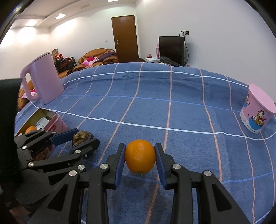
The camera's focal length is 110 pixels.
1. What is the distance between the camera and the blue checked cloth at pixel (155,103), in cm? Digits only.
23.8
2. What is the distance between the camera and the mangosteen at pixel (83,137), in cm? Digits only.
13.9
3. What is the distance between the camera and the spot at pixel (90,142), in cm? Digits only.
13.4
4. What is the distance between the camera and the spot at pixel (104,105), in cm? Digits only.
25.1
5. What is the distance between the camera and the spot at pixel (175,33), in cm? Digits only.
127.6
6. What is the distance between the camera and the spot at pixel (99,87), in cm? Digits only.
31.7
